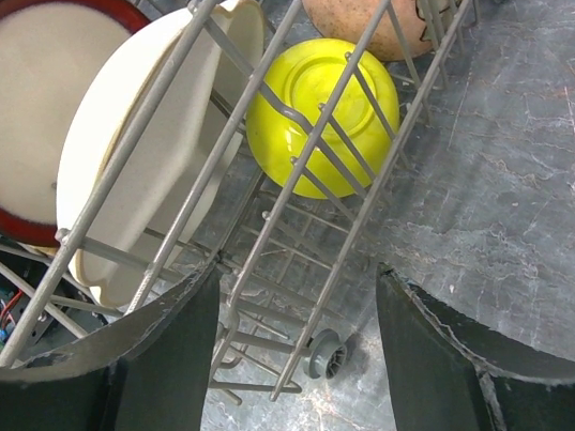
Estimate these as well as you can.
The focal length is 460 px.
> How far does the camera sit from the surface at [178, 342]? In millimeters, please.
approx. 99 millimeters
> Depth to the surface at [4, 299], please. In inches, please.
approx. 21.1 inches
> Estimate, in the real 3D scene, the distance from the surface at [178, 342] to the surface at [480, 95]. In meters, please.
approx. 0.340 meters
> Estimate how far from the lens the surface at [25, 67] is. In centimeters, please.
approx. 32.9 centimeters
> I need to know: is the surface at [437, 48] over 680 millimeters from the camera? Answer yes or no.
no
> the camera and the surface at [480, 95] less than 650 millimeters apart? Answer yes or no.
yes
